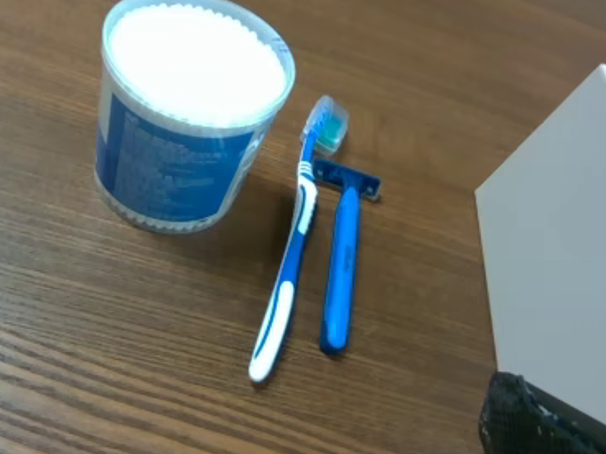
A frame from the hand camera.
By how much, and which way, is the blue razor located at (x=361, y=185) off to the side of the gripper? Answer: right: 3 inches
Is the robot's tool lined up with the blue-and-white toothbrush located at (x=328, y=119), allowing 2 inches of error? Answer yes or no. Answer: no
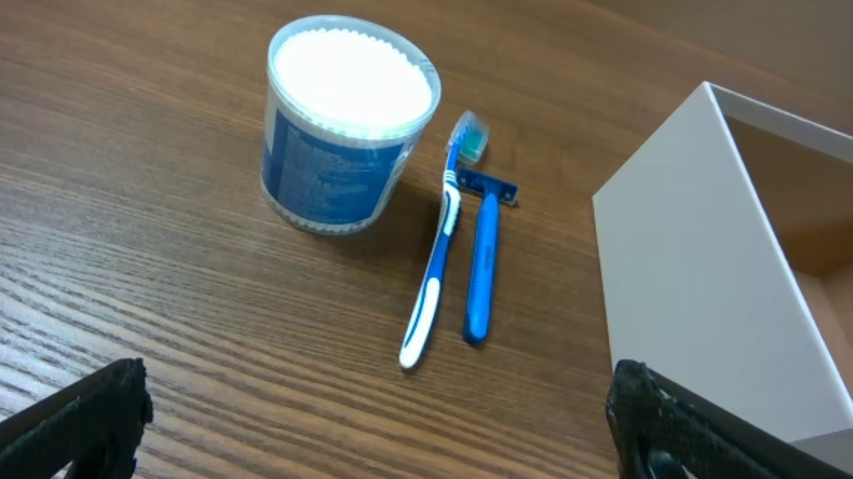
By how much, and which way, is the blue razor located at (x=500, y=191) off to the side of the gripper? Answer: right: 3 inches
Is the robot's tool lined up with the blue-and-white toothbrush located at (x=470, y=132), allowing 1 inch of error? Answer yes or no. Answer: no
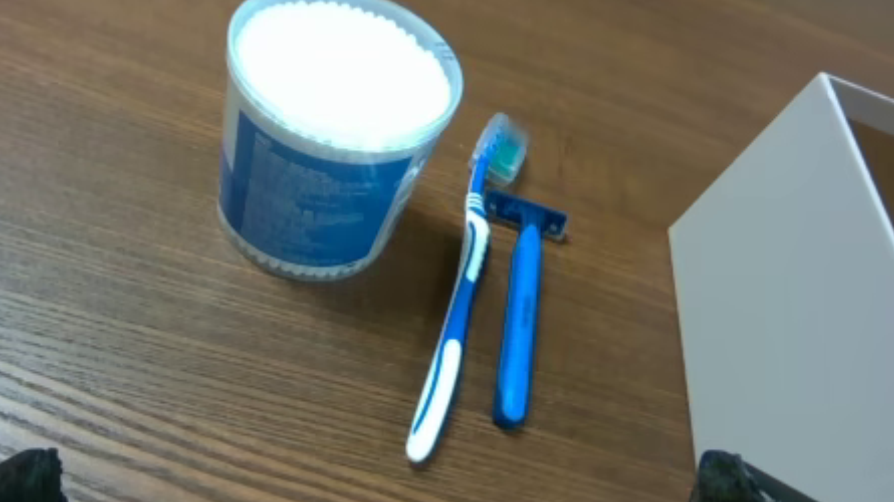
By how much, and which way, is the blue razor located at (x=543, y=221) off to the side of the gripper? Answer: right: 3 inches
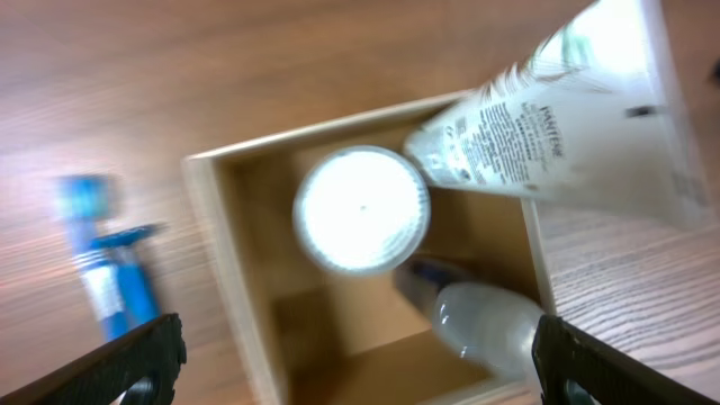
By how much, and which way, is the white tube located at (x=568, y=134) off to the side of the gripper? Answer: right: 3 inches
